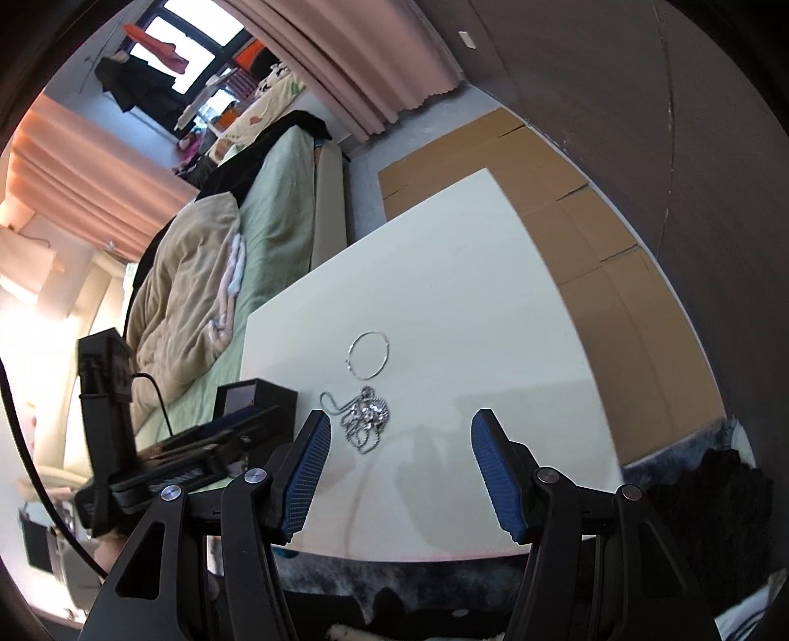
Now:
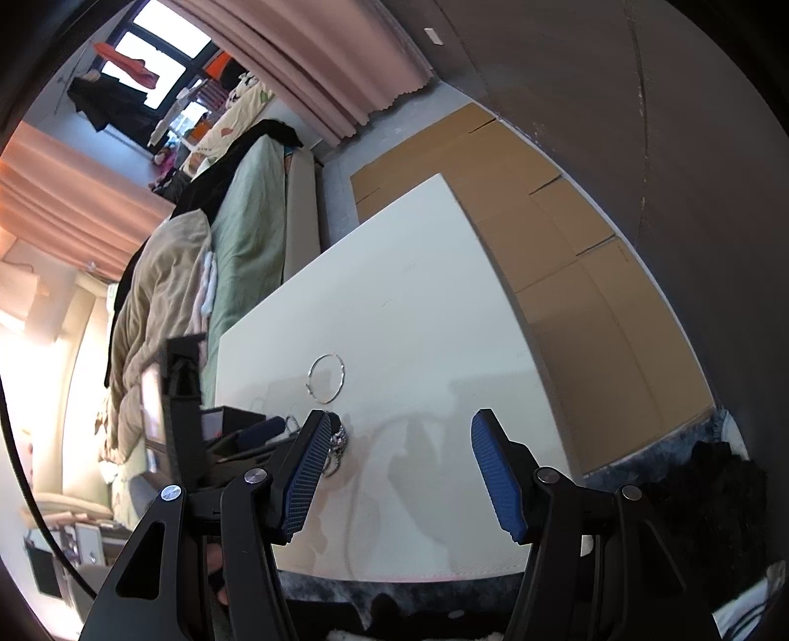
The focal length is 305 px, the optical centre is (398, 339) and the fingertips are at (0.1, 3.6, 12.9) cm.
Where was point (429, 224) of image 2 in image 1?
[475, 215]
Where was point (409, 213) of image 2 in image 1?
[455, 204]
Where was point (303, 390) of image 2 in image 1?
[342, 366]
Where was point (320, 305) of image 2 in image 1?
[361, 287]
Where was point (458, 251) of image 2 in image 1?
[506, 241]
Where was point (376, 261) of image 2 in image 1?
[421, 247]
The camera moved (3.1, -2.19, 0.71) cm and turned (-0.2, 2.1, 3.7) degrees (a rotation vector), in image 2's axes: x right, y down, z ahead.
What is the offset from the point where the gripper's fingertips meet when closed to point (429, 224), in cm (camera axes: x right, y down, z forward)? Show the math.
Match in image 1: (475, 215)
Lens distortion: too large to triangulate
Estimated depth ≈ 28.3 cm
Right of the camera ≈ 3.0 cm
Down from the camera ≈ -11.3 cm
Offset = (right, down, depth) − fingertips = (3.0, -11.3, 28.3) − (0.1, 3.6, 12.9) = (2.9, -14.9, 15.4) cm
Between the fingers? no
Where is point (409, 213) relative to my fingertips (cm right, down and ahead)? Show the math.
Match in image 1: (455, 204)
Lens distortion: too large to triangulate
Estimated depth ≈ 30.4 cm
Right of the camera ≈ 1.1 cm
Down from the camera ≈ -13.4 cm
Offset = (right, down, depth) − fingertips = (1.1, -13.4, 30.4) − (0.1, 3.6, 12.9) = (1.0, -17.0, 17.5) cm
Between the fingers? no
